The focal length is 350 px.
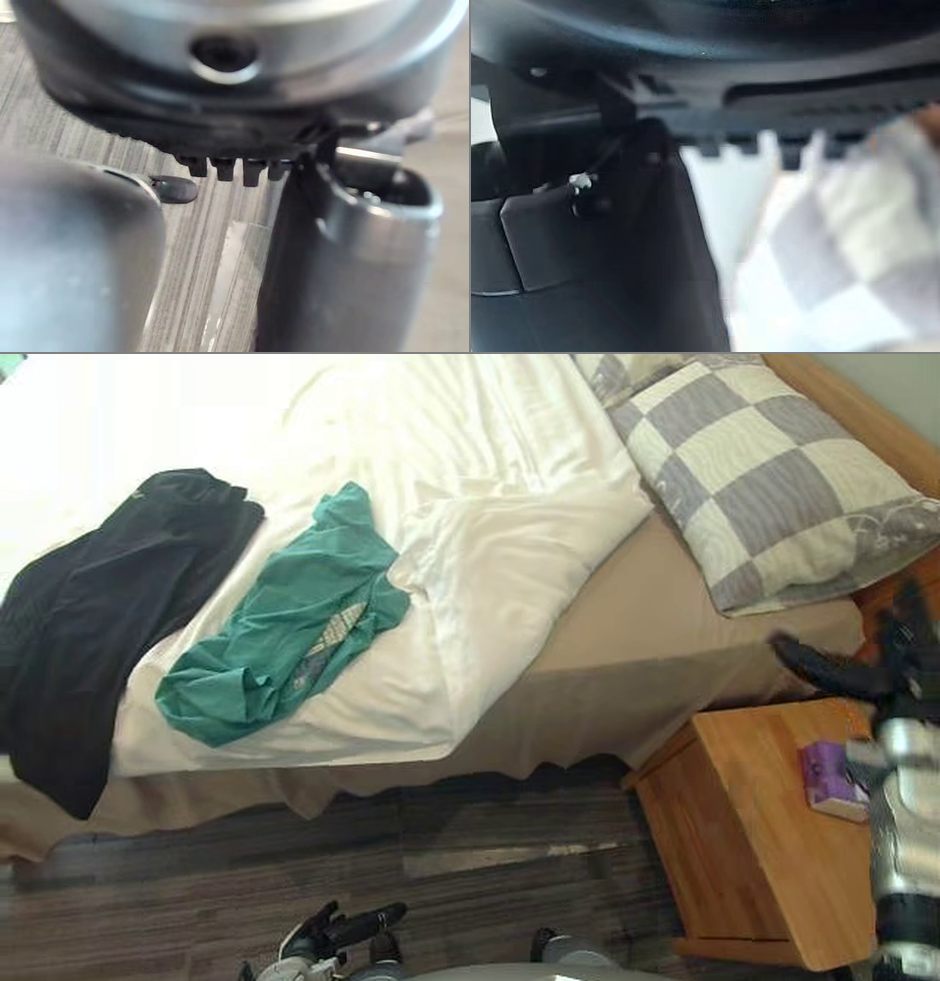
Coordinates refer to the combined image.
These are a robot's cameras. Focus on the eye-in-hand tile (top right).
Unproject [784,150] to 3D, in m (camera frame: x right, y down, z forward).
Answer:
(0.022, -0.007, 0.094)

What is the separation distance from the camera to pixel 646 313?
2.45 inches

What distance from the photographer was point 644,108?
7.0 centimetres

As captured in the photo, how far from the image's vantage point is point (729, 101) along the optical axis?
68mm

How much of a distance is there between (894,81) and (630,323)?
0.206ft

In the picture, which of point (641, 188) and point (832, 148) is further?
point (832, 148)

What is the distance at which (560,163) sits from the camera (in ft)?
0.203

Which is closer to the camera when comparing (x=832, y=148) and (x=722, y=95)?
(x=722, y=95)

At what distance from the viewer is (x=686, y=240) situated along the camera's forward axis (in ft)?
0.231

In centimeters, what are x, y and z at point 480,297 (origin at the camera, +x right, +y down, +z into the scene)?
(-3.9, 2.1, 6.3)

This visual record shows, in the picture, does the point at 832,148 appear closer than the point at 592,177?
No

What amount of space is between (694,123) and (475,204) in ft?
0.140

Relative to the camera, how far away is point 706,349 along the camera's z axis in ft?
0.235

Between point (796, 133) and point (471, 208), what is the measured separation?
64 millimetres

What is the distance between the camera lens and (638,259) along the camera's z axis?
0.203 feet

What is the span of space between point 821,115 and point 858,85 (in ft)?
0.037

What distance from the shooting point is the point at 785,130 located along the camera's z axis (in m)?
0.079
